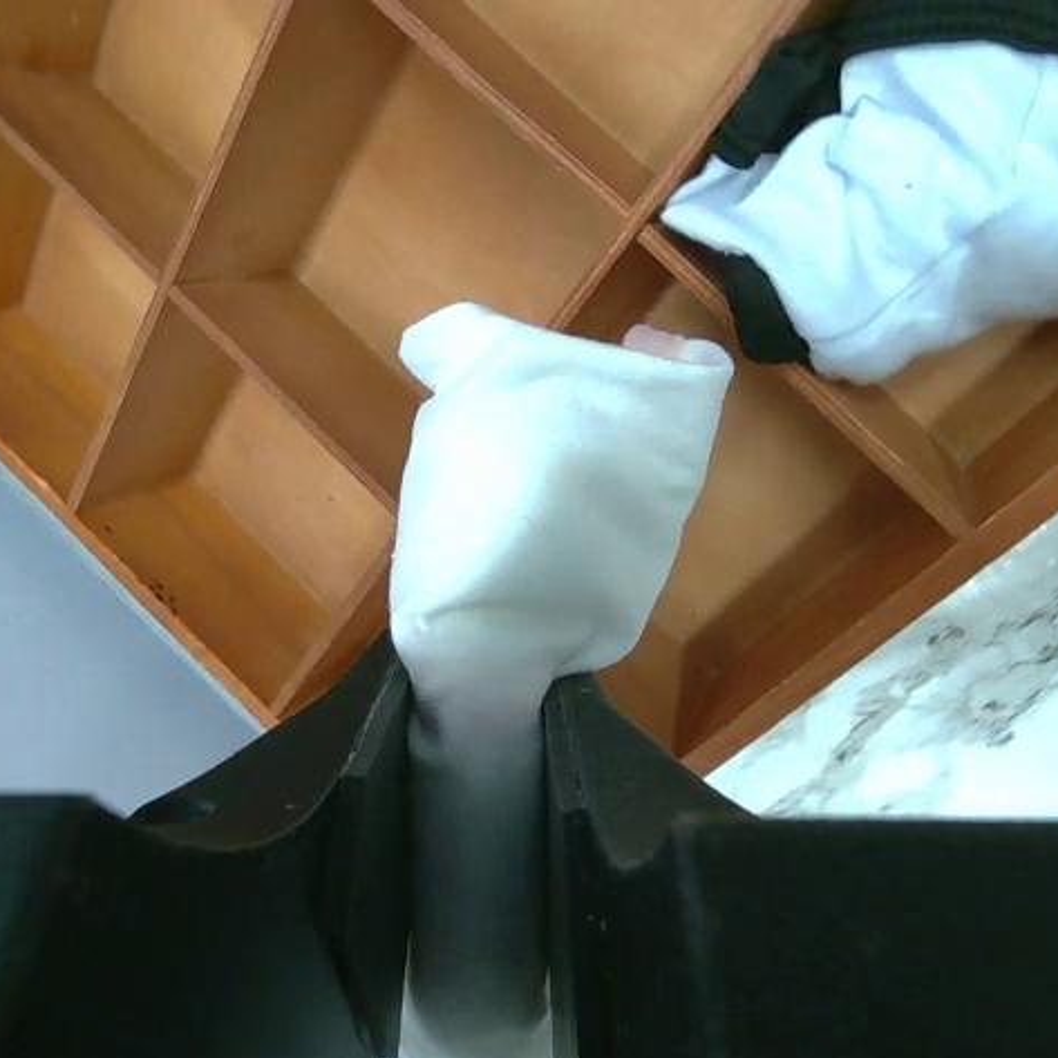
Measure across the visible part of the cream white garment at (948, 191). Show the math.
Physical span: about 4.9 cm
Edge pixels: (909, 47), (986, 327)
Span in pixels = sqrt((986 - 909)^2 + (327 - 47)^2) = 290 px
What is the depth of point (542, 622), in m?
0.11
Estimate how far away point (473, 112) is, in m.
0.21
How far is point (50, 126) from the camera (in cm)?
22.7
